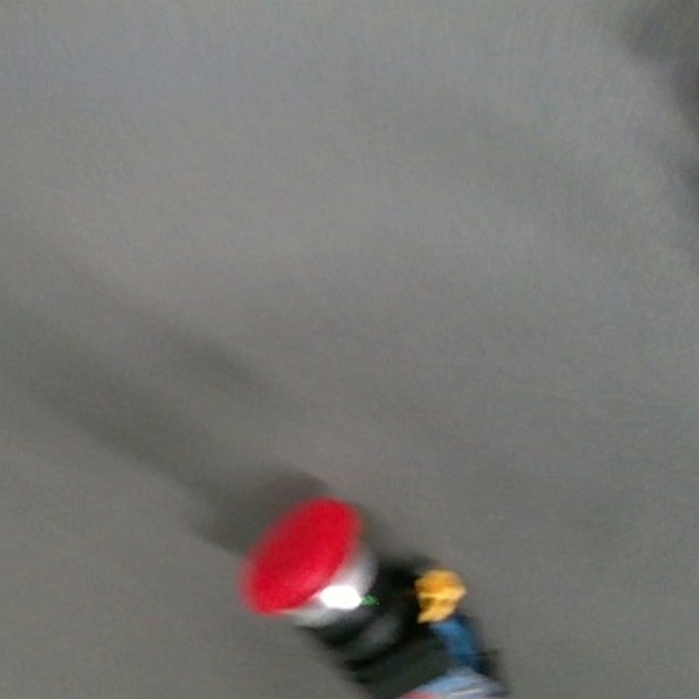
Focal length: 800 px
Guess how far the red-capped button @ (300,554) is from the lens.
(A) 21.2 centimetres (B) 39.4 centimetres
(A) 21.2 centimetres
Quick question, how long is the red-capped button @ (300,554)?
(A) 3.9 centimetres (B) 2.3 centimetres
(A) 3.9 centimetres
